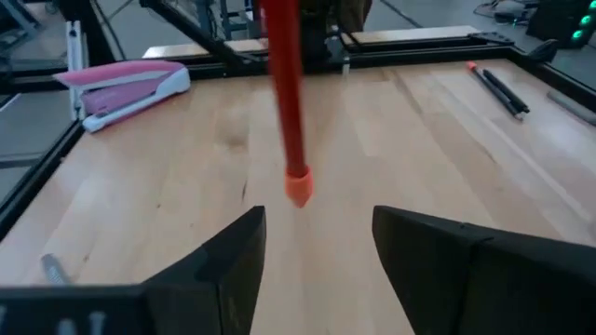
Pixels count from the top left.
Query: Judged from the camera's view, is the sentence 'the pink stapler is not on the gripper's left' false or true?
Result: false
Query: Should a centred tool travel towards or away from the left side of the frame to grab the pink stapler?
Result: towards
